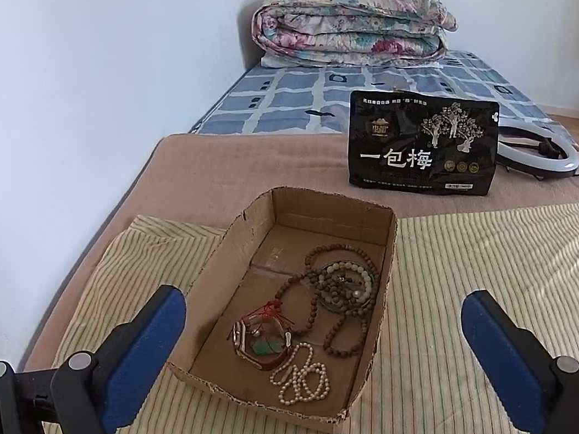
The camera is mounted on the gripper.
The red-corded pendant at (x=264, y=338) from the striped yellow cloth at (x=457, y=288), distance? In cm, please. Approximately 22.2 cm
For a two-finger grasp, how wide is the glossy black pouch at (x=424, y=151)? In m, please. Approximately 0.151 m
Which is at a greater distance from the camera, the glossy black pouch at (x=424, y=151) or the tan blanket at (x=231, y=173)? The tan blanket
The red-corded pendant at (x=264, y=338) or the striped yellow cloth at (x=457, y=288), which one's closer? The red-corded pendant
